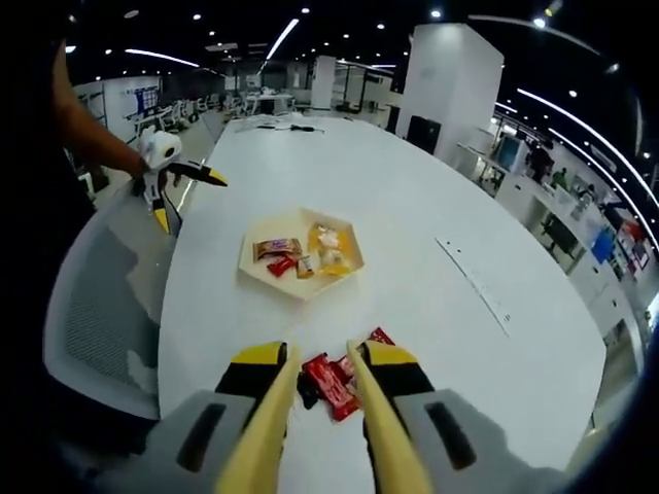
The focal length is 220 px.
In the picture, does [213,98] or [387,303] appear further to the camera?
[213,98]

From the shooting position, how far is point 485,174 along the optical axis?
251.8cm

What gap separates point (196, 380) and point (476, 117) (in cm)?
356.0

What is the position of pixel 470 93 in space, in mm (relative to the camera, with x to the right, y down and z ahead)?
(1911, -2078, 1833)

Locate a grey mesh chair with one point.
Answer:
[93,329]

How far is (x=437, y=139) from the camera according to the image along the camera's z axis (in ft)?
7.675

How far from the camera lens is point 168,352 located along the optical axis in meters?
0.220

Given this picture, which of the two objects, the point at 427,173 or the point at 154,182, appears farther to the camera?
the point at 427,173

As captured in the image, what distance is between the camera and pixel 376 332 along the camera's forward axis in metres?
0.283

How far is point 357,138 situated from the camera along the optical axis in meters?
1.135

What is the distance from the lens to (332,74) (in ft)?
15.424

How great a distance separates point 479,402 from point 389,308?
0.737 feet

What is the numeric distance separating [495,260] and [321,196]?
50.5cm

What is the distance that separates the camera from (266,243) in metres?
0.370

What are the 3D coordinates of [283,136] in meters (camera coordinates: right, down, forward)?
(-0.226, -0.596, 1.022)

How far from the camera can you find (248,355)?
0.087 m

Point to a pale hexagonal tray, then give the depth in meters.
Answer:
(252, 273), 0.322 meters

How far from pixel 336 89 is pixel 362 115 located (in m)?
1.227

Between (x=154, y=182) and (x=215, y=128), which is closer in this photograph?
(x=154, y=182)
